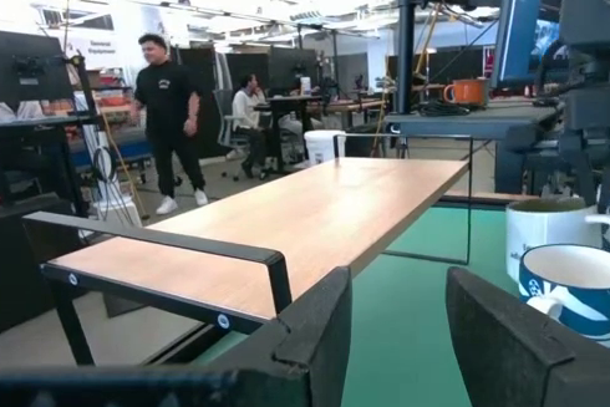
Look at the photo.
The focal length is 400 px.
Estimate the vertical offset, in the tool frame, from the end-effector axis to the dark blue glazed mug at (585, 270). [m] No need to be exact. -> Down by 0.09 metres.
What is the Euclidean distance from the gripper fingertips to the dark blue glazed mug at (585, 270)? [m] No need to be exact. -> Roughly 0.26 metres.
